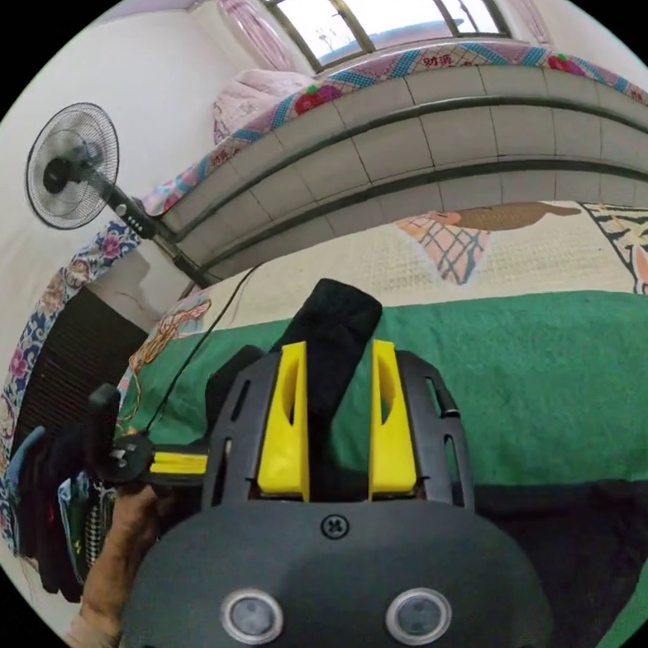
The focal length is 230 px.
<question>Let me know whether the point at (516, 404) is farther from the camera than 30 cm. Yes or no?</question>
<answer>no</answer>
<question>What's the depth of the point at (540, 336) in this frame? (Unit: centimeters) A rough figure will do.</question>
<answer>16</answer>
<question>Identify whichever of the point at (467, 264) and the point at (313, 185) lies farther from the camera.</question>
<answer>point at (313, 185)</answer>
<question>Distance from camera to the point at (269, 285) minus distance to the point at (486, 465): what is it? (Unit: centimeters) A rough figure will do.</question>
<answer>37</answer>
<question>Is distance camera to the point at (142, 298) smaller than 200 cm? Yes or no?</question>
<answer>yes</answer>
